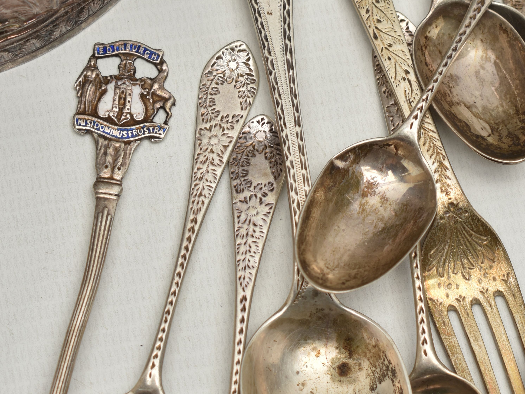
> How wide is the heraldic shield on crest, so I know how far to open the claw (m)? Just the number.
0.021
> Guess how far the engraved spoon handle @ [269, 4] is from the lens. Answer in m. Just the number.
0.215
